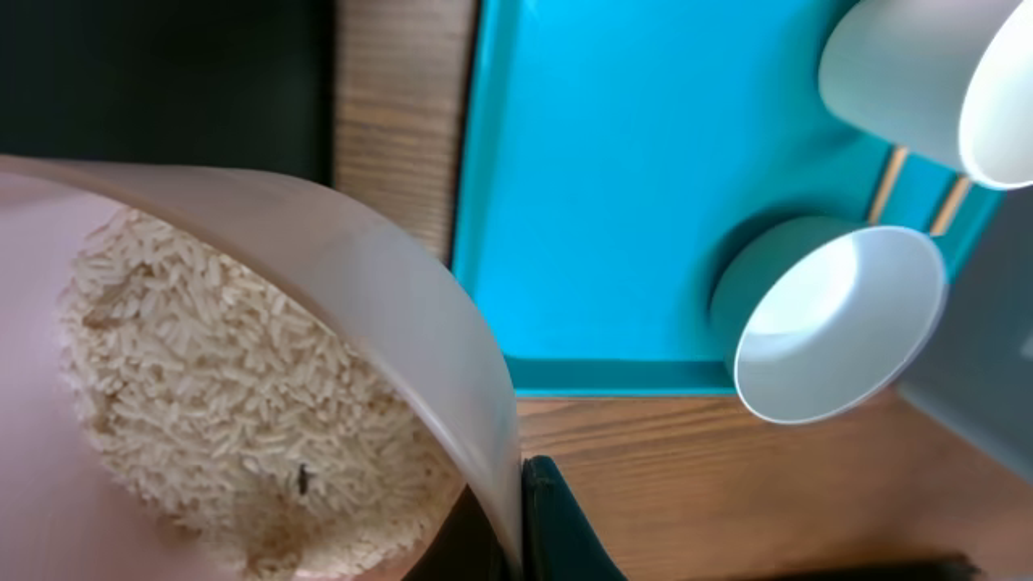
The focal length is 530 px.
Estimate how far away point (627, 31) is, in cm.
22.0
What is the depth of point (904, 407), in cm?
39.8
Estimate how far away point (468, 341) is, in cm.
9.1
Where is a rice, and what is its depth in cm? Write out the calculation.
Location: (252, 430)
Endpoints: (70, 286), (406, 553)
Size in the image = sqrt((406 - 70)^2 + (553 - 286)^2) = 429 px
Real size ≈ 9.0 cm
Depth = focal length * real size / size in the image = 530 * 9.0 / 429 = 11.1 cm
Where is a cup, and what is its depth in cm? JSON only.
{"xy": [830, 292], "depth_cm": 31.1}
